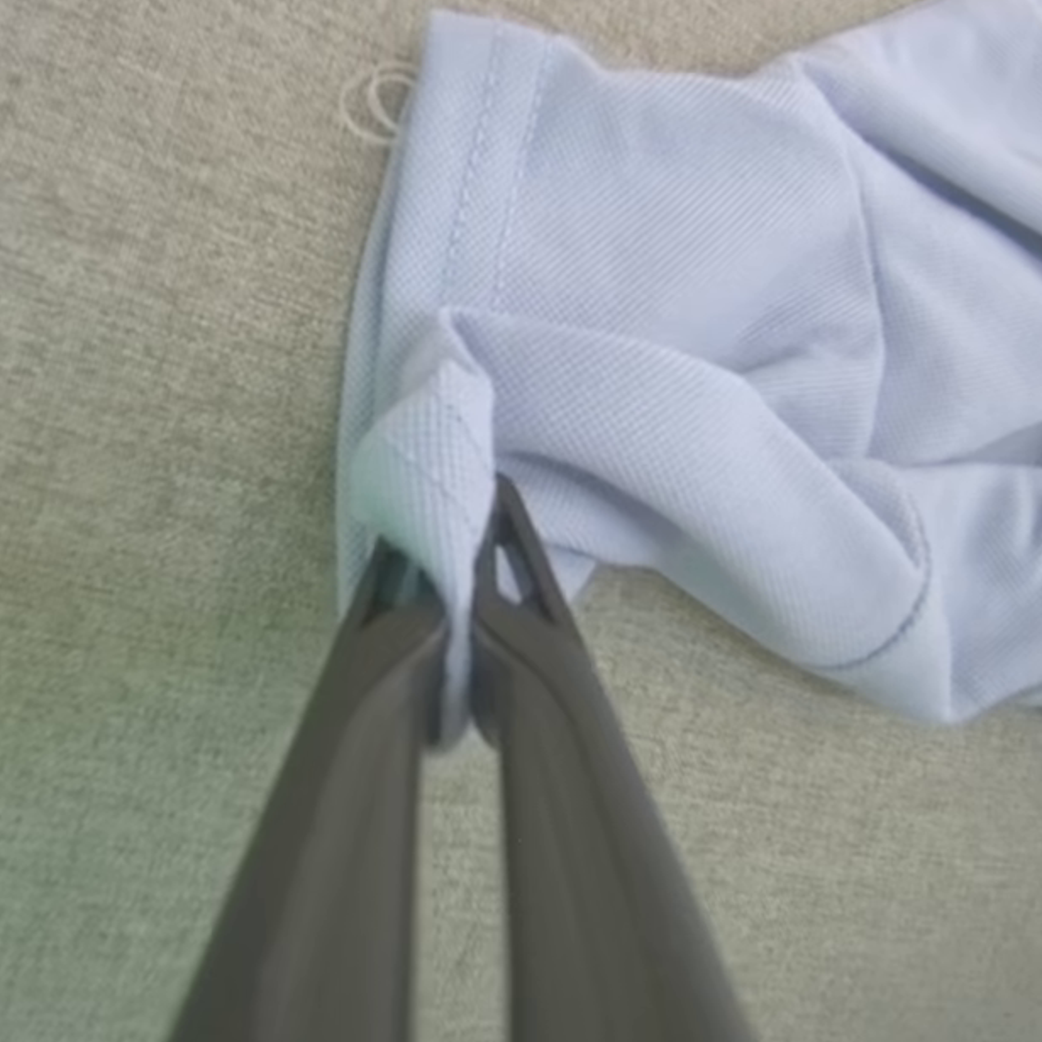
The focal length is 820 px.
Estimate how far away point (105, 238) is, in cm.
10.6
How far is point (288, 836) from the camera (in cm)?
6.0
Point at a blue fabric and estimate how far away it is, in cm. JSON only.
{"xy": [763, 302], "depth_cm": 13.4}
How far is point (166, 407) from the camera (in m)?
0.108
